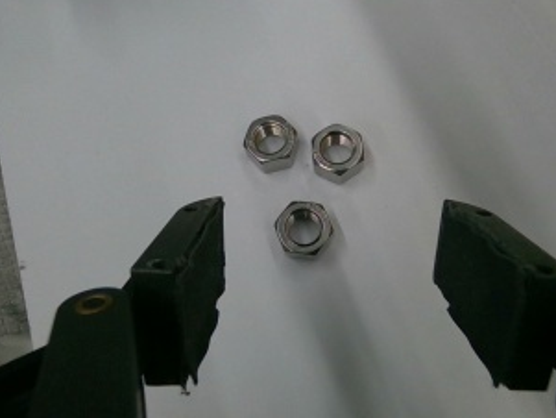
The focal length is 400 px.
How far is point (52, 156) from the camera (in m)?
0.188
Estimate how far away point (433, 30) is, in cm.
19.4
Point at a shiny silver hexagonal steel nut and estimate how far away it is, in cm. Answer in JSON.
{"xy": [268, 128], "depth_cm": 17.6}
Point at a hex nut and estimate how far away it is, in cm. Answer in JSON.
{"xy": [337, 135], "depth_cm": 17.2}
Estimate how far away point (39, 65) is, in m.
0.205
